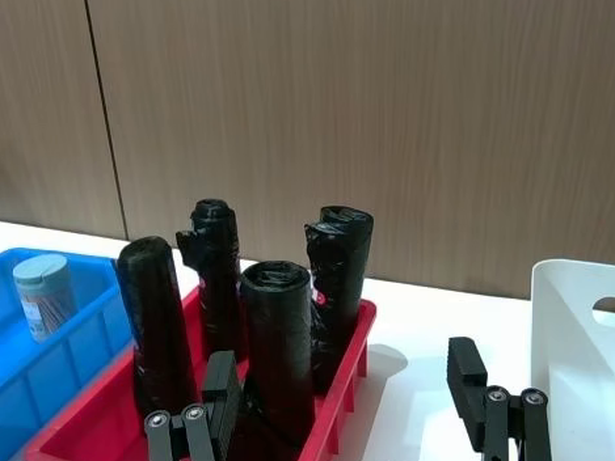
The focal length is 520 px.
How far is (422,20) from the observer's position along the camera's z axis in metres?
0.510

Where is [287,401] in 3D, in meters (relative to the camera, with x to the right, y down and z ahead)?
(-0.013, 0.119, 0.368)

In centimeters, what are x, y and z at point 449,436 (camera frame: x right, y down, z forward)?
(11.6, 16.8, 42.5)

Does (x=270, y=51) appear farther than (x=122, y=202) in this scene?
No

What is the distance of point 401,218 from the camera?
0.615 m

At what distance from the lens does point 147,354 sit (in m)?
0.395

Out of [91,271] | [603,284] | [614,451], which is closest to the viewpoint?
[614,451]

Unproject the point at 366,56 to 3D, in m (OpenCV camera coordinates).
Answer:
(0.064, -0.188, 0.547)

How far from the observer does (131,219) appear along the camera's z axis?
0.759m

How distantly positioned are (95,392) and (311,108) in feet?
1.208

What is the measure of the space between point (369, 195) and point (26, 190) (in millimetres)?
539

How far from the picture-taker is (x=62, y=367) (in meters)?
0.458

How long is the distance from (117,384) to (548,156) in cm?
45.7

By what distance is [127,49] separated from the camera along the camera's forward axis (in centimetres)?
64.7

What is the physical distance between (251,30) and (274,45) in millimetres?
33

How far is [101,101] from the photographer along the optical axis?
0.692m

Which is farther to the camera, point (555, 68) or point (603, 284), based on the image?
point (555, 68)

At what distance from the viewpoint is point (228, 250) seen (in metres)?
0.465

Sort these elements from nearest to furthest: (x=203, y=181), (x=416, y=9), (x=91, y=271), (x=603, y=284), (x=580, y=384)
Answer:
(x=603, y=284) → (x=580, y=384) → (x=416, y=9) → (x=91, y=271) → (x=203, y=181)

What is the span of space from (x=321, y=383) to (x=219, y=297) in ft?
0.390

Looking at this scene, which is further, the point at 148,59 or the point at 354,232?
the point at 148,59

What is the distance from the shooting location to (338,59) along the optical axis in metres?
0.559

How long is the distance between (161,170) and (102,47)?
0.173 m
